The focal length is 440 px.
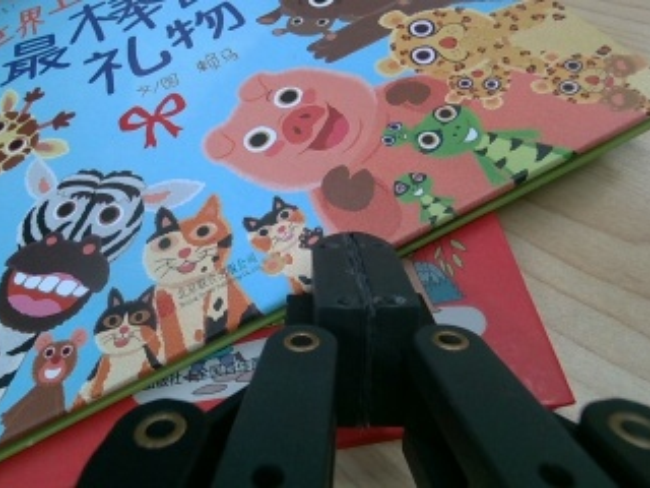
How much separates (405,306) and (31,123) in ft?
0.50

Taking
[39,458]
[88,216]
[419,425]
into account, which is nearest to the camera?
[419,425]

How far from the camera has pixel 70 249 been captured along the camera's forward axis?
0.12m

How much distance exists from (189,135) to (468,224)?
3.49 inches

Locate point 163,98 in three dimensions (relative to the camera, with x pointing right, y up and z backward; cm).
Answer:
(-5.6, 5.0, -15.0)

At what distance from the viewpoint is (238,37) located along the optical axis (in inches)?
6.29

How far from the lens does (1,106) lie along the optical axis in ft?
0.53

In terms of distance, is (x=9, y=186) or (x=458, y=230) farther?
(x=9, y=186)

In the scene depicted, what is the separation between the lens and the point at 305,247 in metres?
0.11

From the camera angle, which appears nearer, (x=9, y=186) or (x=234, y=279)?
(x=234, y=279)

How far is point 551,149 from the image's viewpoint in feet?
0.38

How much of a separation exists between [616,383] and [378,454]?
0.193 feet

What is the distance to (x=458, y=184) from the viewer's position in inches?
4.55

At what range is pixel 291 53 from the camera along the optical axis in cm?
15.1

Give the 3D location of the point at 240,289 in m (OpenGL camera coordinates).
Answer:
(-0.021, -0.011, -0.110)

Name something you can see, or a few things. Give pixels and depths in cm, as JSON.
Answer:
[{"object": "red book", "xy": [492, 283], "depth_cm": 11.1}, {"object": "blue picture book", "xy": [137, 153], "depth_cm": 13.9}]

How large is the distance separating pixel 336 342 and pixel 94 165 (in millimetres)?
112

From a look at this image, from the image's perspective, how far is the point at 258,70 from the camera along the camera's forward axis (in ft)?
0.49
